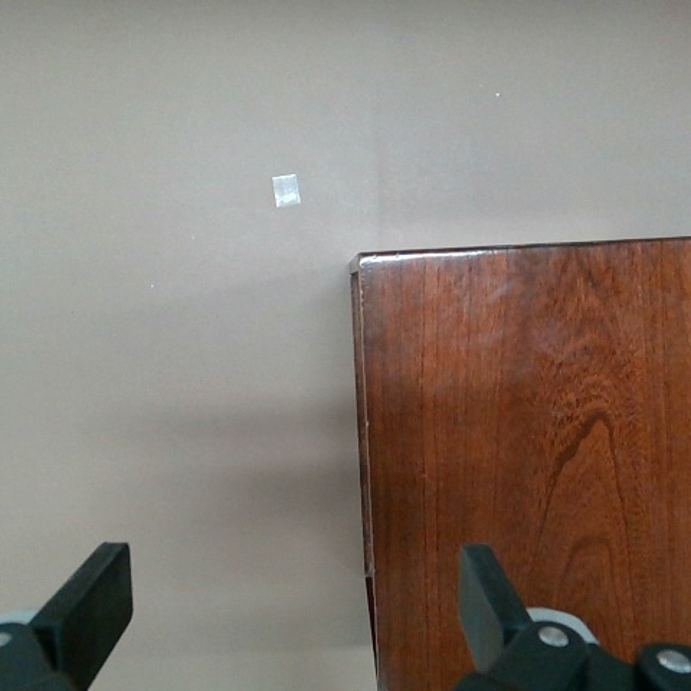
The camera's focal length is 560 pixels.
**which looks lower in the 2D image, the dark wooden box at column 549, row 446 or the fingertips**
In the 2D image, the fingertips appear lower than the dark wooden box at column 549, row 446.

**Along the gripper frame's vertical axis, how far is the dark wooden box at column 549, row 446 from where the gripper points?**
Go 2.1 centimetres down.

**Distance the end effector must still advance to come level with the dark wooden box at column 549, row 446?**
Looks like 21.1 centimetres.

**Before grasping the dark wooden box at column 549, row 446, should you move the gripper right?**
yes

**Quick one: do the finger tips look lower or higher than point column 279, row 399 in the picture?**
In the picture, the finger tips appear lower than point column 279, row 399.

